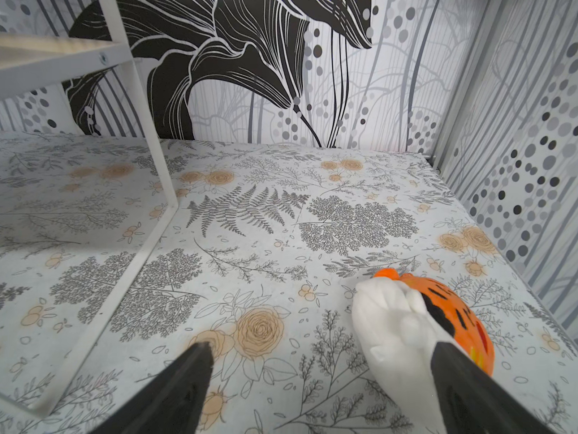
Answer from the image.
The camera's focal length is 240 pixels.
(1) Looking down the gripper's axis, how far ahead of the tips is the white-and-orange toy @ (387,326)? Use a full sentence.
Solution: The gripper's remaining advance to be level with the white-and-orange toy @ (387,326) is 0.043 m.
(2) Determine the left-right offset of the white-and-orange toy @ (387,326) from the fingertips. Use a full sentence.
Solution: In the left-right direction, the white-and-orange toy @ (387,326) is displaced from the claw by 0.039 m right.
